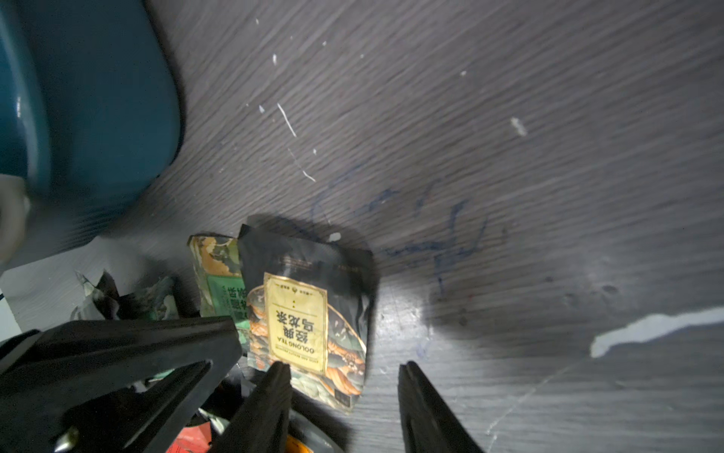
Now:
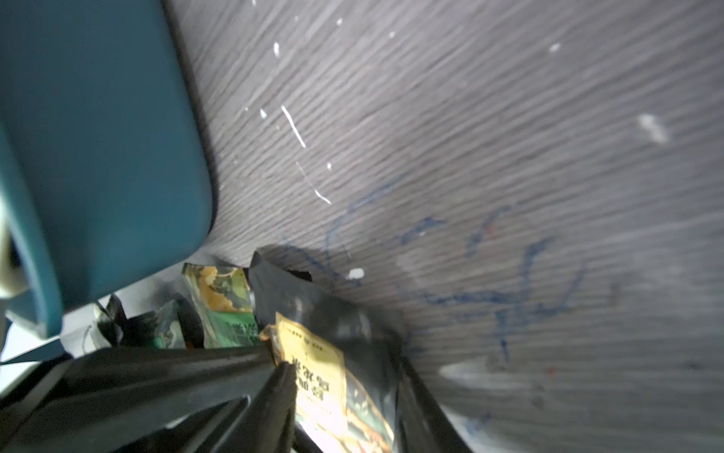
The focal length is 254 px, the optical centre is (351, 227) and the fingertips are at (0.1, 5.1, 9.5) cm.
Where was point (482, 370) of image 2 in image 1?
[426, 303]
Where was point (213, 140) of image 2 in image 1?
[215, 130]
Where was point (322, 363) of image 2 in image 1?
[308, 306]
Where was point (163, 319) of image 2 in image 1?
[157, 294]
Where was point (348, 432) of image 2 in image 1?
[328, 363]
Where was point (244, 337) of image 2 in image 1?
[236, 300]
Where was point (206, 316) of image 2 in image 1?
[205, 282]
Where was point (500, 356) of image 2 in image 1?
[438, 290]
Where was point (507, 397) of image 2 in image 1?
[443, 321]
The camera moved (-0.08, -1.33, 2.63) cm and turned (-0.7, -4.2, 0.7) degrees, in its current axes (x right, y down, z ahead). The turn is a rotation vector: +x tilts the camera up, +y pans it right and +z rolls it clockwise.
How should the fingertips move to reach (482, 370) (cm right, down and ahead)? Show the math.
Match in image 1: (426, 303)
Lens distortion: small
Corrected for the turn = (426, 303) rotated by (0.7, 4.2, -0.7) degrees = (447, 300)
Parallax in y = 300 - 370 = -70 px
Pixels from centre = 300 - 227 = 73 px
Depth = (focal length · move down - pixels from centre · move ahead) / parallax = (254 · (-1.33) - 73 · 2.63) / (-70) = (-337.82 - 191.99) / (-70) = -529.81 / (-70) = 7.6 cm
Right of the camera ≈ 3.9 cm
Down from the camera ≈ 4.0 cm
From the fingertips = (right, down, depth) - fingertips = (3.9, 4.0, 7.6) - (0.1, 5.1, 9.5) = (3.8, -1.1, -1.9) cm
Is that point where the fingertips would close? no
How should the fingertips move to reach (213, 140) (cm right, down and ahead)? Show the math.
Match in image 1: (215, 130)
Lens distortion: small
Corrected for the turn = (215, 130) rotated by (0.7, 4.2, -0.7) degrees = (236, 131)
Parallax in x = 236 - 213 = 23 px
Pixels from centre = 236 - 351 = -115 px
Depth = (focal length · move right - pixels from centre · move ahead) / parallax = (254 · (-0.08) - (-115) · 2.63) / 23 = (-20.32 - (-302.45)) / 23 = 282.13 / 23 = 12.3 cm
Right of the camera ≈ -6.7 cm
Down from the camera ≈ -3.9 cm
From the fingertips = (right, down, depth) - fingertips = (-6.7, -3.9, 12.3) - (0.1, 5.1, 9.5) = (-6.8, -9.0, 2.8) cm
Is that point where the fingertips would close? no
